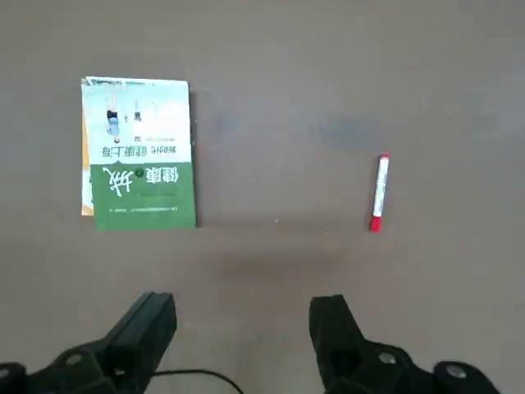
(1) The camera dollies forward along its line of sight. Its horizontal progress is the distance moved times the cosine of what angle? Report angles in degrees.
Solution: 83°
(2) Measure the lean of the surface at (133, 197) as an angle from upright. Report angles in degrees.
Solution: 89°
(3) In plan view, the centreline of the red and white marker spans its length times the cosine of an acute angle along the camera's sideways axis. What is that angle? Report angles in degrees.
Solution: 85°
